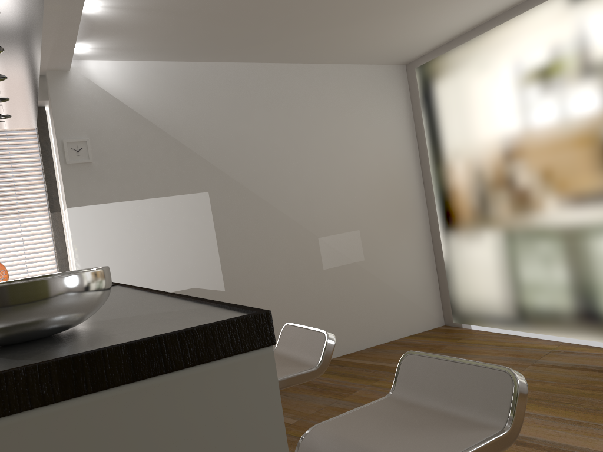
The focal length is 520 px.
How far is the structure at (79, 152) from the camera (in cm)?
390.8
